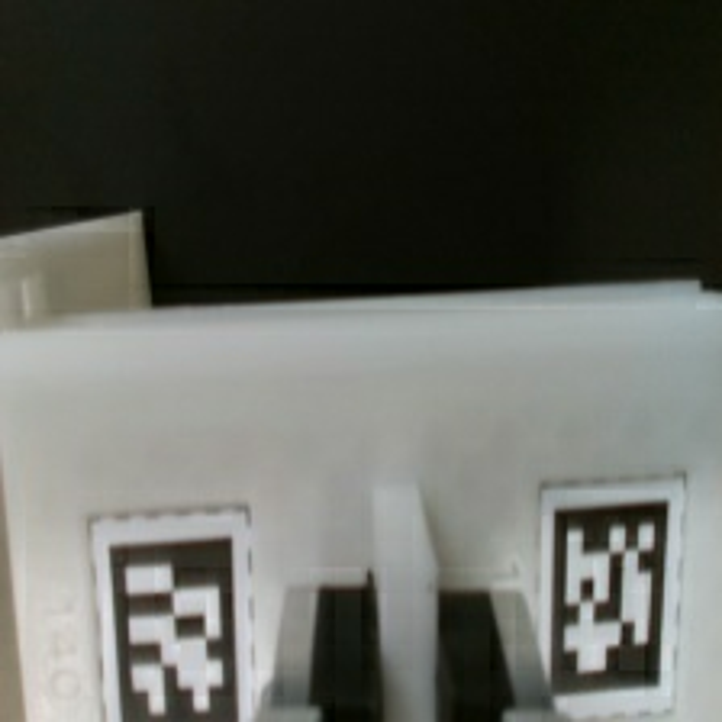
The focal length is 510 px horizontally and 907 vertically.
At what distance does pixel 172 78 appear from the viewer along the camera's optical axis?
0.426 ft

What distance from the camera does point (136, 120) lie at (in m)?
0.130

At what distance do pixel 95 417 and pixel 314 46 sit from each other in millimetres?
71

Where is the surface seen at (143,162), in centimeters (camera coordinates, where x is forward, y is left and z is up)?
(13.2, 5.7, 2.8)

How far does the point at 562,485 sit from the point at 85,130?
0.125 meters

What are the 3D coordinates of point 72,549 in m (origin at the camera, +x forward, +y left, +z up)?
(0.105, 0.060, -0.023)

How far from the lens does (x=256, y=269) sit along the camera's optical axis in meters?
0.135

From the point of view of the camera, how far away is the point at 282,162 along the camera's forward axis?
0.133 meters

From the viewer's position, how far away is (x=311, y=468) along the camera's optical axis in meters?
0.105

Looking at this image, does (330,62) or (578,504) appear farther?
(330,62)

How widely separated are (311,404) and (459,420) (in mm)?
30

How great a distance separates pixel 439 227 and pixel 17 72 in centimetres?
11.0

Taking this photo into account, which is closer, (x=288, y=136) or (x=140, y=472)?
(x=140, y=472)

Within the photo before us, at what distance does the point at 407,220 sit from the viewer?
0.135 metres

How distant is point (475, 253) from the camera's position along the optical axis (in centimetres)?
13.7

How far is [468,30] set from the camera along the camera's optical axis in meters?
0.131

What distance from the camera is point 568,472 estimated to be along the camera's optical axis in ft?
0.349

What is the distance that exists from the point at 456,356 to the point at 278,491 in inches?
1.56

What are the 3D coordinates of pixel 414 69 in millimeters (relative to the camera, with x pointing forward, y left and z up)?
(131, -12, 41)

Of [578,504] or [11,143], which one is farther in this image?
[11,143]
